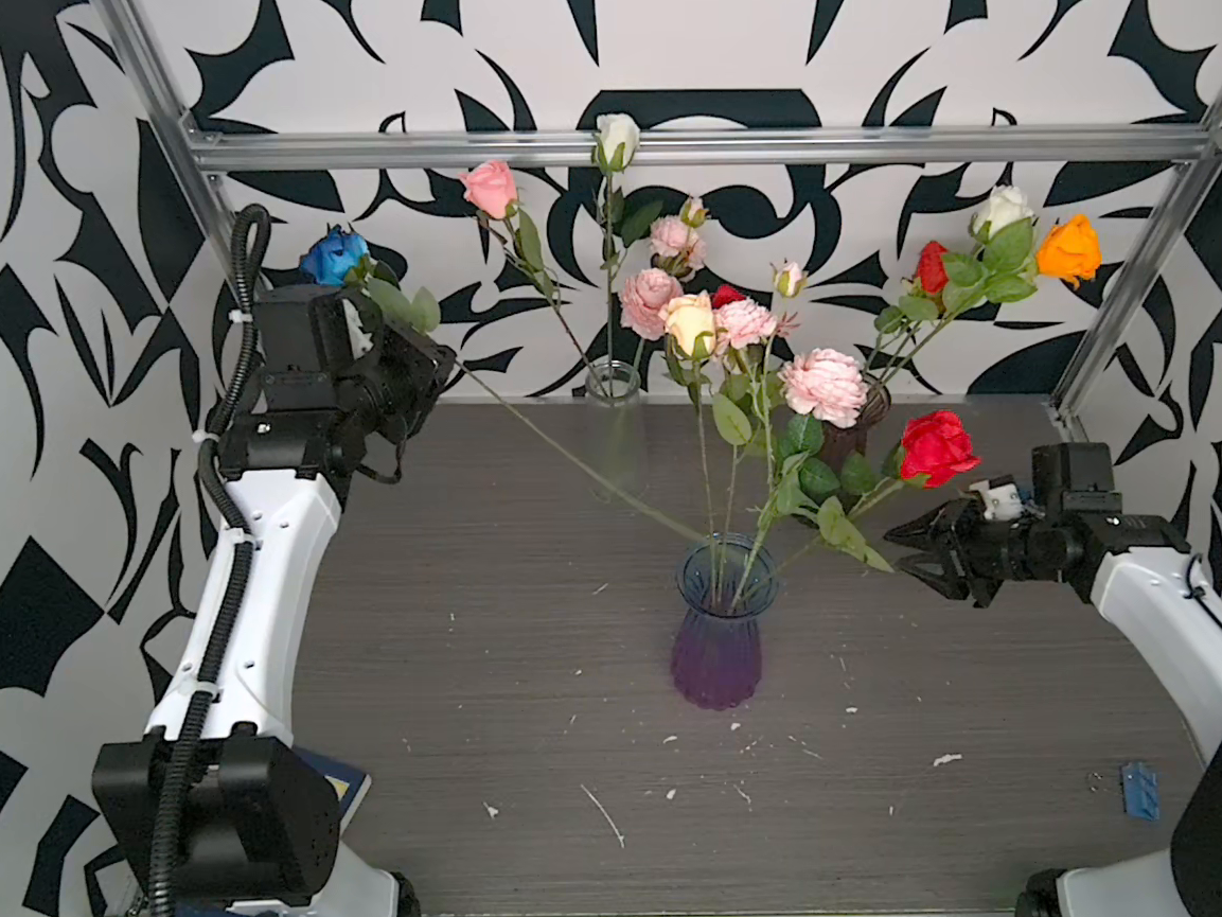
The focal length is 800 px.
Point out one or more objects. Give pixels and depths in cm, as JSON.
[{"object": "pink rose single stem", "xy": [520, 236], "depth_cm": 88.6}, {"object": "clear glass vase", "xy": [616, 424], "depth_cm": 104.7}]
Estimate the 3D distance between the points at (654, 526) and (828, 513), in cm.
15.8
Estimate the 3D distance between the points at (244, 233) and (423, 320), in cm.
23.0
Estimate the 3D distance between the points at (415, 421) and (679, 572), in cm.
29.0
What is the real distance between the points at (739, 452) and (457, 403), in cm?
62.2
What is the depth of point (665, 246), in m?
0.922
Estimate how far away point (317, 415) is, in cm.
55.6
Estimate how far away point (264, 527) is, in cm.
50.5
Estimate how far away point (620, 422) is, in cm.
104.6
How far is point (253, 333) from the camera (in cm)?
58.0
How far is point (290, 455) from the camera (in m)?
0.534
